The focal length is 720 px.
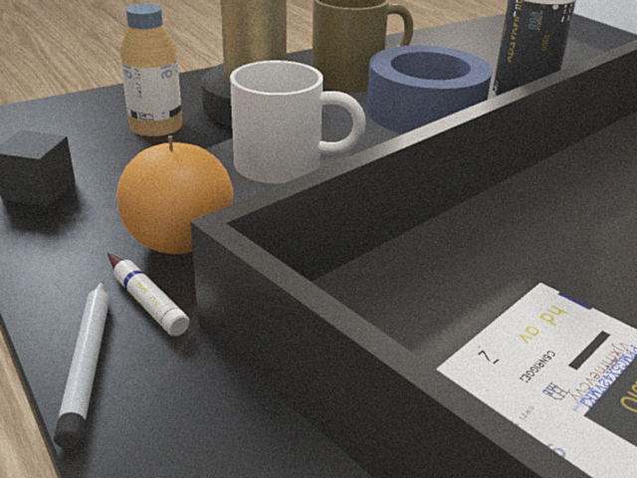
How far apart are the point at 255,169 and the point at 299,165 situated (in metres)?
0.036

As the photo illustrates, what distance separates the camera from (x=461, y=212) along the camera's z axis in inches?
21.61

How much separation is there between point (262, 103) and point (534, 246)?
22.7 centimetres

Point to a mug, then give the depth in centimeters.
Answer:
[284, 120], 55.4 centimeters

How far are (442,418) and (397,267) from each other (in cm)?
20.4

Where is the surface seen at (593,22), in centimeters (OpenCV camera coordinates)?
(37.5, -29.5, 97.9)

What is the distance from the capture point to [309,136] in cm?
57.3

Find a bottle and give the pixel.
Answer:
(150, 73)

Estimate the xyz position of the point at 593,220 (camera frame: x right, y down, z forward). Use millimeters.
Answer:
(208, -14, 544)

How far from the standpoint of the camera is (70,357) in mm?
411

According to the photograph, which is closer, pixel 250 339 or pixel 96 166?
pixel 250 339

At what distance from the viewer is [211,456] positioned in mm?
355

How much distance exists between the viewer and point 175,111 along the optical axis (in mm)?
652

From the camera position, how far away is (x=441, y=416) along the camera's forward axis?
0.951 ft

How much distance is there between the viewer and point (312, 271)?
46.7 centimetres

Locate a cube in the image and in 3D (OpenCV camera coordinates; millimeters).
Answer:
(35, 167), at (-208, -52, 528)

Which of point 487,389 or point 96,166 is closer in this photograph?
point 487,389

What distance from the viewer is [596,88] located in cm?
63.6

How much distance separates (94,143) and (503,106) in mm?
350
